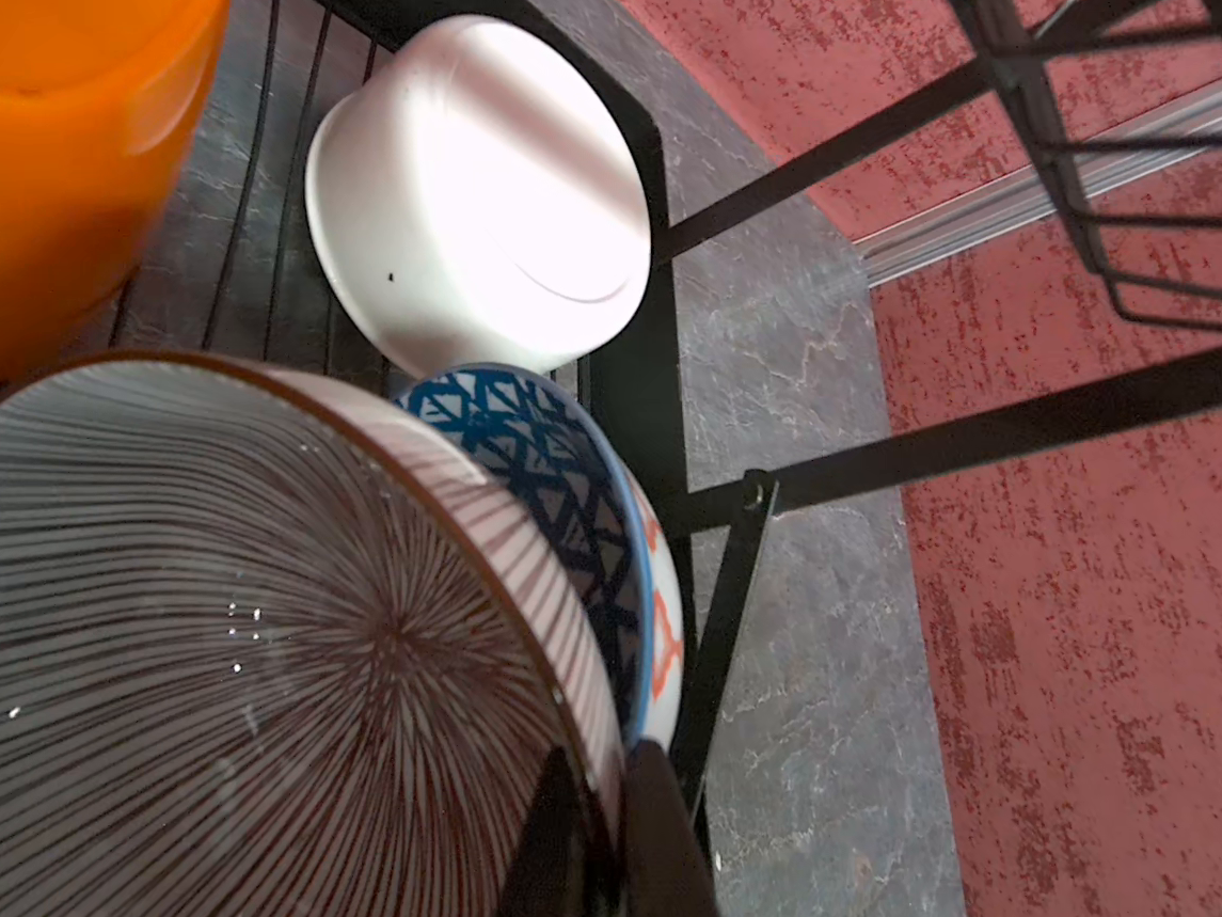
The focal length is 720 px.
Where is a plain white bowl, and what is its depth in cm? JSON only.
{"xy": [473, 180], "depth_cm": 19.2}
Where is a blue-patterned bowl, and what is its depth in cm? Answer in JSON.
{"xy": [502, 411], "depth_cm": 18.0}
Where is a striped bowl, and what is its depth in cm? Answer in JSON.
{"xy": [246, 651], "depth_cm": 13.6}
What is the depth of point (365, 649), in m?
0.14
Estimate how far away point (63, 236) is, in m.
0.12
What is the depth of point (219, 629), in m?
0.13
